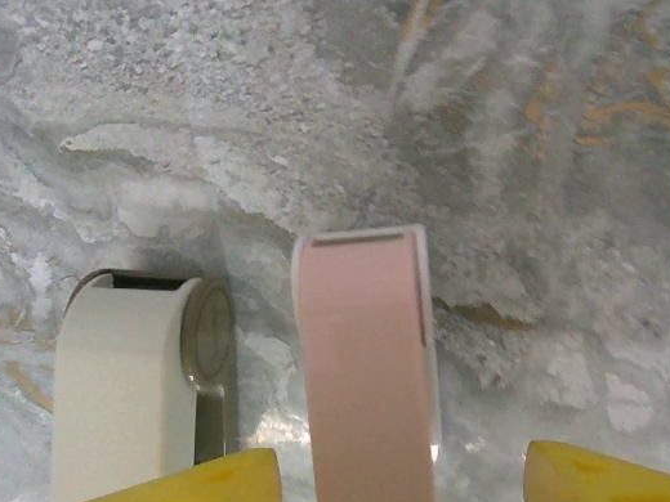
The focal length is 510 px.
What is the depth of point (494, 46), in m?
0.110
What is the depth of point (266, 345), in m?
0.127
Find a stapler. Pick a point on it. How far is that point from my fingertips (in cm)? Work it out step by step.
Where the fingertips would meet: at (402, 468), depth ≈ 9.3 cm
Stapler: at (144, 393), depth ≈ 9.5 cm
Forward = object depth - fingertip depth = 9.5 - 9.3 = 0.2 cm
Right of the fingertips ≈ -4.9 cm
Down from the fingertips ≈ -1.4 cm
Total distance = sqrt(forward^2 + right^2 + down^2) = sqrt(0.2^2 + (-4.9)^2 + (-1.4)^2) = 5.1 cm
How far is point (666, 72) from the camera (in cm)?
11.0
